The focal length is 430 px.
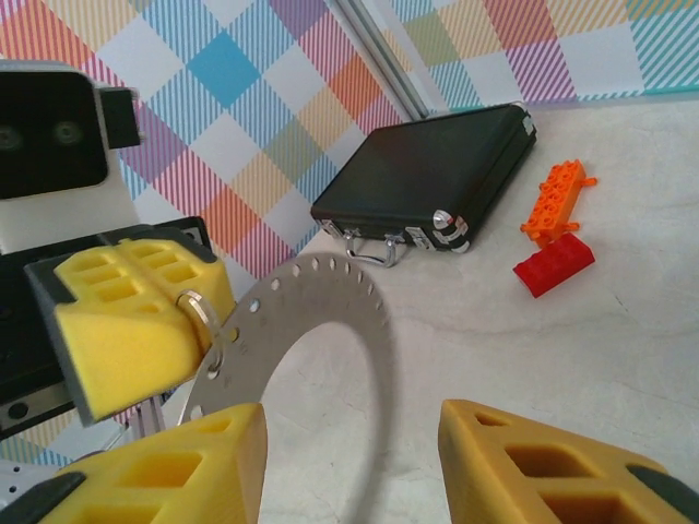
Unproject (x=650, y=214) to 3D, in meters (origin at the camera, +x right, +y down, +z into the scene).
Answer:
(0.281, -0.045, 0.391)

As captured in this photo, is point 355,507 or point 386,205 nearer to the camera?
point 355,507

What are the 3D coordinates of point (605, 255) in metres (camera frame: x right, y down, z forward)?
(0.240, -0.007, 0.391)

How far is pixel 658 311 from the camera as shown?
0.332 m

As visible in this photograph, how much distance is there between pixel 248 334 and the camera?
0.413ft

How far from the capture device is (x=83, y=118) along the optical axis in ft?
0.500

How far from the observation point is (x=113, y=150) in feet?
0.541

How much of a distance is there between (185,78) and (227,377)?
0.676m

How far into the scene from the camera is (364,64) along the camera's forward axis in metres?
0.813

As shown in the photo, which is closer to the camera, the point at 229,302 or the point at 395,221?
the point at 229,302

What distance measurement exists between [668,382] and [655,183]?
0.681 feet

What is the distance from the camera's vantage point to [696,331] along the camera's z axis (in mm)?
307

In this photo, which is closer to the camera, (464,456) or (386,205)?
(464,456)

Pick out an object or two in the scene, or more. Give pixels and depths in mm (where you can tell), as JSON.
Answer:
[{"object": "keyring", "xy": [214, 353]}, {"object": "red block", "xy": [555, 262], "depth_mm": 397}, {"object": "black case", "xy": [437, 180], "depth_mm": 523}]

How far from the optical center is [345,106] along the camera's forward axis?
81.4 centimetres

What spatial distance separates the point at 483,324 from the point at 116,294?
14.45 inches

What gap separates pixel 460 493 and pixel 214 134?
0.724 metres

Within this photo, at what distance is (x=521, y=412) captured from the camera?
0.345 meters
